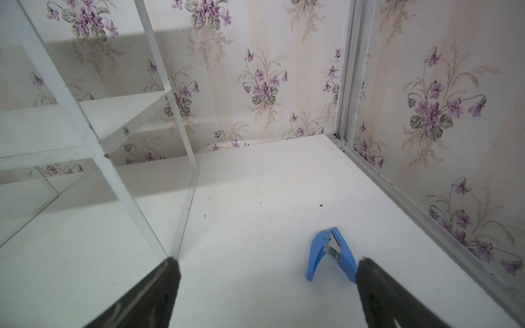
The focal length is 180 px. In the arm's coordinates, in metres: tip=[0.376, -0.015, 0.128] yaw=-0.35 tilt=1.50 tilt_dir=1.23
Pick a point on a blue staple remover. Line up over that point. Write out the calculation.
Blue staple remover: pixel (317, 248)
Going straight down, the gripper lands: below the picture
Offset right in the picture ≈ 0.051 m
Offset up in the picture ≈ 0.084 m
Picture right, in the arm's axes = (cos(yaw), sin(yaw)) = (cos(-0.35), sin(-0.35)) = (0.939, -0.343)
Picture up, in the arm's axes = (-sin(yaw), cos(yaw)) = (0.343, 0.939)
Move = offset right × picture right + offset up × picture up = 0.051 × (0.939, -0.343) + 0.084 × (0.343, 0.939) = (0.077, 0.061) m
Goal = tip + move = (0.376, -0.015) + (0.077, 0.061) = (0.453, 0.046) m
Length of the move = √(0.077² + 0.061²) = 0.098 m
Lined up to begin with (within 0.02 m)? 0.098 ≥ 0.02, so no
